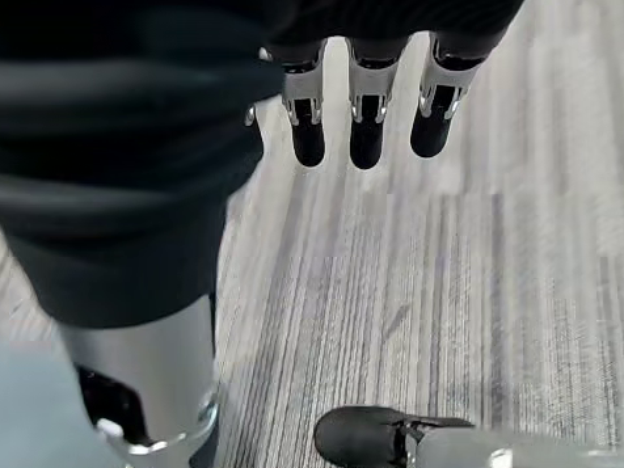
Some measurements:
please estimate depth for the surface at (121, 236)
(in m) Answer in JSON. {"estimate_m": 0.049}
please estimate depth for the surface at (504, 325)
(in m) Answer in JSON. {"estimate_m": 0.513}
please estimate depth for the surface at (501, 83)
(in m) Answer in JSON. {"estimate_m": 0.652}
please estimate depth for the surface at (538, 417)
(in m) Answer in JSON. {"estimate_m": 0.467}
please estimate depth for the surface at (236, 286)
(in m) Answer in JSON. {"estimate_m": 0.595}
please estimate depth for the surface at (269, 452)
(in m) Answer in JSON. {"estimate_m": 0.495}
